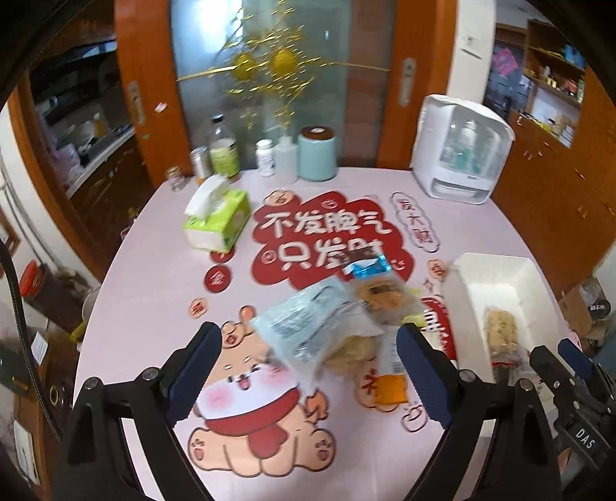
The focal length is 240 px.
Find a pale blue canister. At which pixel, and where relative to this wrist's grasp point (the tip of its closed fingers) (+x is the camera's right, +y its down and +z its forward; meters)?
[317, 154], offset (0.029, -0.310, 0.437)

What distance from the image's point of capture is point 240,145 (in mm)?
649

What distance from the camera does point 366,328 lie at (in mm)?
288

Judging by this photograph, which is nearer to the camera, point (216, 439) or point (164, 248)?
point (216, 439)

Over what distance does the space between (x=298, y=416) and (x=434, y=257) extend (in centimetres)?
41.0

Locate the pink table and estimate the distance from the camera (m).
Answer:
(153, 301), 0.383 m

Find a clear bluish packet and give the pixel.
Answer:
[308,328]

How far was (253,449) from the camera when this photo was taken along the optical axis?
0.24 m

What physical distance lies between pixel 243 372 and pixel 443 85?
86.7 cm

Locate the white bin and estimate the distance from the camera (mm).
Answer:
(497,269), 372 mm

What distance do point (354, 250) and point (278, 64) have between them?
52.5 cm

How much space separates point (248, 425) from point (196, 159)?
24.54 inches

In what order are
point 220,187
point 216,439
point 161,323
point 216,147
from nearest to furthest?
point 216,439
point 161,323
point 220,187
point 216,147

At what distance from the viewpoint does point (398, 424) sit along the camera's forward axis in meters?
0.26

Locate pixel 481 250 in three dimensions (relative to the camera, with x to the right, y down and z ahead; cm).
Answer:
(44.2, -2.8, 47.8)

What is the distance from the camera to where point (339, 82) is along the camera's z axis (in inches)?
20.65

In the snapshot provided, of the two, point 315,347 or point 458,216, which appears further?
point 458,216

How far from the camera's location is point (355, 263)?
1.371ft

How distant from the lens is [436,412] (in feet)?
0.21

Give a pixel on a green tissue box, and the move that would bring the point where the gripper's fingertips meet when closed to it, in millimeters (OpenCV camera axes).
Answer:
[219, 224], offset (-163, -105, 290)

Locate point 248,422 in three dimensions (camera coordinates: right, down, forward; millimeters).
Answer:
(-80, 222, 265)

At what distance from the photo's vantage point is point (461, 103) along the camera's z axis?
396 mm
